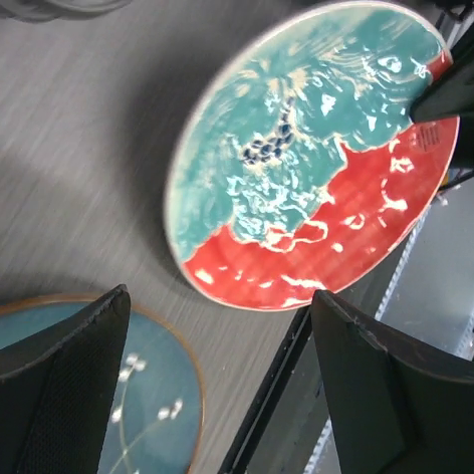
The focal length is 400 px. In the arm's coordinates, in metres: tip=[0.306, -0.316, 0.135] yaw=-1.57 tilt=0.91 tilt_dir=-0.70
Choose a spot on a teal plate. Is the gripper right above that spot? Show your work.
Teal plate: pixel (152, 439)
Going straight down, the gripper lands at: (100, 239)
Gap right in the picture: about 0.022 m
Gap up in the picture: about -0.147 m
Picture right, in the arm's axes = (cos(yaw), sin(yaw)) = (cos(-1.57), sin(-1.57)) = (0.001, -1.000)
Picture up, in the arm's axes = (-sin(yaw), cos(yaw)) = (1.000, 0.001)
Move = gap right * picture right + gap up * picture up = 0.022 * (0.001, -1.000) + (-0.147) * (1.000, 0.001) = (-0.147, -0.022) m
Target = tip + move = (0.306, -0.316) + (-0.147, -0.022) = (0.159, -0.338) m
Distance to move = sqrt((-0.147)^2 + (-0.022)^2) = 0.149 m
Lined up (within 0.02 m)? 0.149 >= 0.02, so no
